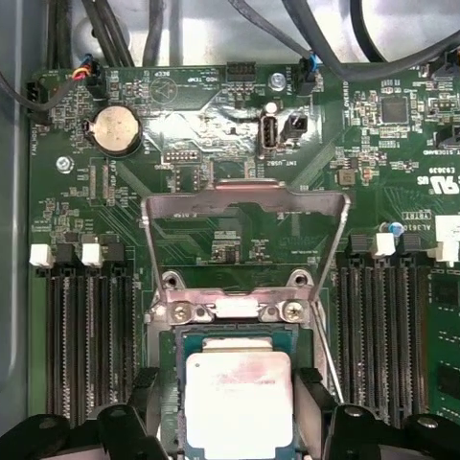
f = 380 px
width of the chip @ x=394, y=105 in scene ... 1.1 centimeters
